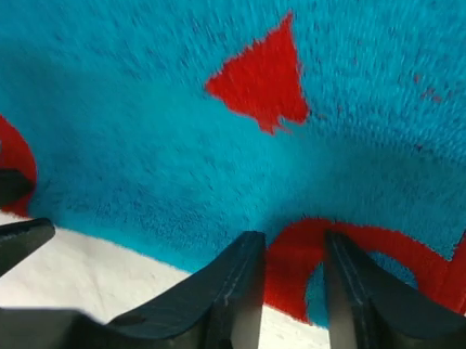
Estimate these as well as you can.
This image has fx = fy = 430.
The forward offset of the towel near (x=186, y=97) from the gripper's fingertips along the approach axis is 3.2 centimeters.
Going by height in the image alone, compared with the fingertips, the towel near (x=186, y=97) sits higher.
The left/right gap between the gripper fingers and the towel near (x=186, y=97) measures 3.3 centimeters left.
